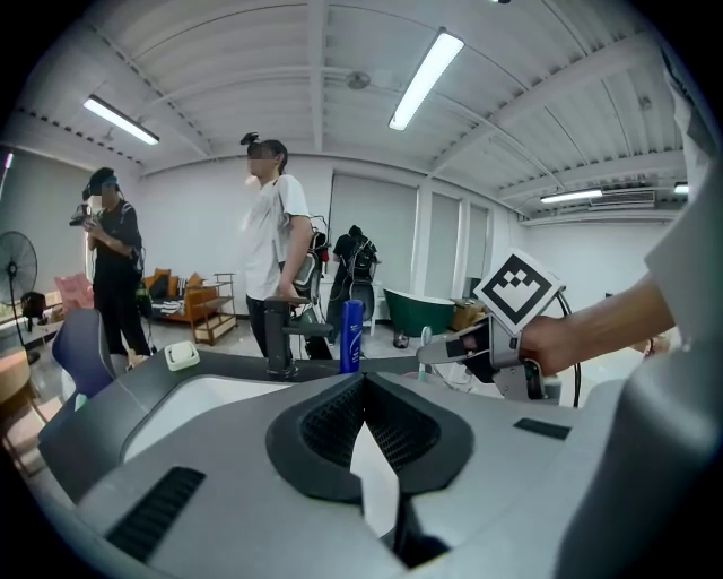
Estimate depth: the faucet @ (278, 339). Use m. 0.35
I want to know how far pixel (262, 321) is from the camera. Use m. 0.78
Work out how far pixel (356, 348) is from the camera's viewpoint. Use m. 0.38
So is pixel (360, 226) further from the camera than 1.4 meters, would you say? Answer yes or no. yes
Distance between the faucet @ (278, 339) and pixel (314, 182) please
Use m. 2.80
